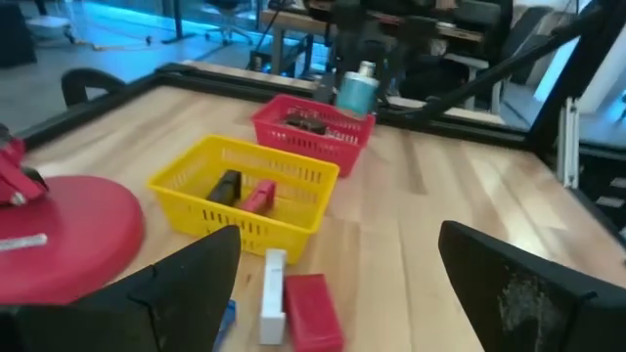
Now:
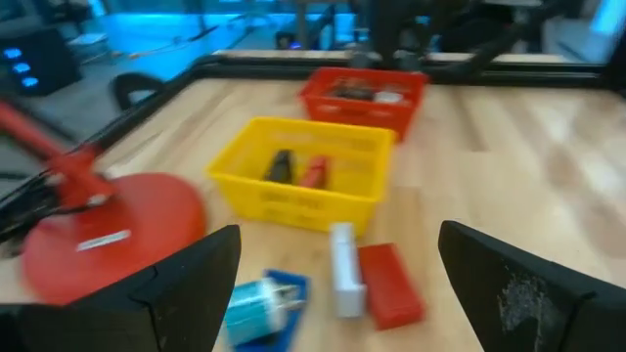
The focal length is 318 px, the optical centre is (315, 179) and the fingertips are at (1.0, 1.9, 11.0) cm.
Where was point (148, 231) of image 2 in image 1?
[75, 237]
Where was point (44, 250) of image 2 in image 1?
out of view
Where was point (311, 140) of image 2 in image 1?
[261, 164]
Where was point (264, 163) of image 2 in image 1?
[210, 181]
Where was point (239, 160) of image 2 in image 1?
[185, 175]
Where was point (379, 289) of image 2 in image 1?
[304, 319]
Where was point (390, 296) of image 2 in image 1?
[314, 327]
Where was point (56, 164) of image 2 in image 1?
out of view
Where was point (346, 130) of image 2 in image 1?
[296, 159]
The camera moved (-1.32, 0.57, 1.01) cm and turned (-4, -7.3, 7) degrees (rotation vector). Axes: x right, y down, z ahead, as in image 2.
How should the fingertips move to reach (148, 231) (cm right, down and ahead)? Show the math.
In image 1: (75, 237)
Lens distortion: small
With the camera's turn undone = (75, 237) rotated by (4, 7.3, -7) degrees = (142, 234)
Shift in x = 142 - 148 = -6 px, too small to triangulate
Depth ≈ 26.4 cm
Right of the camera ≈ -14.0 cm
Down from the camera ≈ 4.4 cm
From the fingertips = (right, down, depth) - fingertips = (-14.0, 4.4, 26.4) - (1.0, 1.9, 11.0) = (-15.0, 2.5, 15.4) cm
Would the fingertips close on that exact spot? no
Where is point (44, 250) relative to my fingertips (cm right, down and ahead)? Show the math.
In image 1: out of view, so can't triangulate
Depth ≈ 25.0 cm
Right of the camera ≈ -21.6 cm
Down from the camera ≈ 5.7 cm
From the fingertips = (right, down, depth) - fingertips = (-21.6, 5.7, 25.0) - (1.0, 1.9, 11.0) = (-22.6, 3.8, 14.0) cm
Would the fingertips close on that exact spot? no
